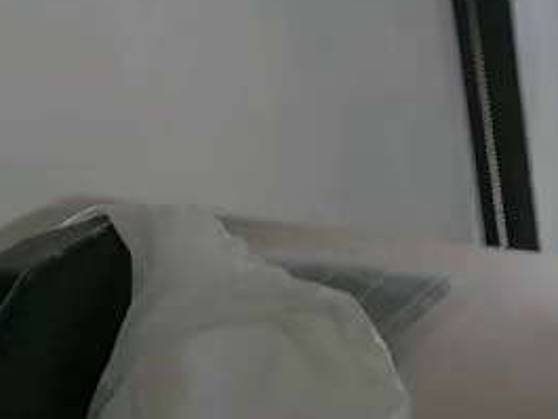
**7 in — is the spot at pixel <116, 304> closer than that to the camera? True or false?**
true

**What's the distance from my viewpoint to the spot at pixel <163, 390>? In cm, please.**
I'd say 11.2 cm.

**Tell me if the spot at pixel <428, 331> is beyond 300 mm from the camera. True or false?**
true

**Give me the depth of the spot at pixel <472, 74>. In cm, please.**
I'd estimate 90.5 cm.

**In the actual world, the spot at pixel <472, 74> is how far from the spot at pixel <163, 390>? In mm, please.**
844 mm

